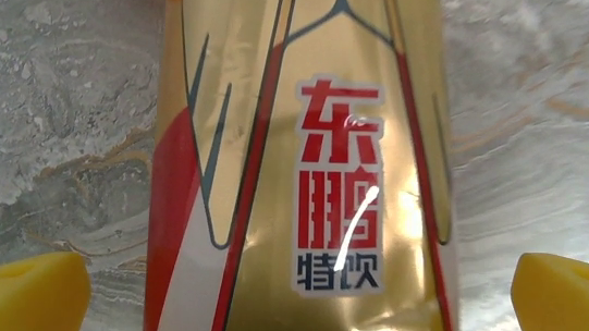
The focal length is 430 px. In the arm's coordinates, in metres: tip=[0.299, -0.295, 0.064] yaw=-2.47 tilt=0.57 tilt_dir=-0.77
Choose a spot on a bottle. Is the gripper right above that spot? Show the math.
Bottle: pixel (303, 260)
Where the gripper would land: (298, 277)
Offset right in the image ≈ 0.003 m
Offset up in the image ≈ 0.008 m
Image right, in the arm's axes = (cos(yaw), sin(yaw)) = (cos(-2.47), sin(-2.47)) = (-0.783, -0.622)
Image up, in the arm's axes = (-sin(yaw), cos(yaw)) = (0.622, -0.783)
Move = offset right × image right + offset up × image up = 0.003 × (-0.783, -0.622) + 0.008 × (0.622, -0.783) = (0.003, -0.008) m
New position = tip + move = (0.299, -0.295) + (0.003, -0.008) = (0.302, -0.303) m
Distance to move = √(0.003² + (-0.008)²) = 0.009 m
Lined up (within 0.02 m)? 0.009 < 0.02, so yes
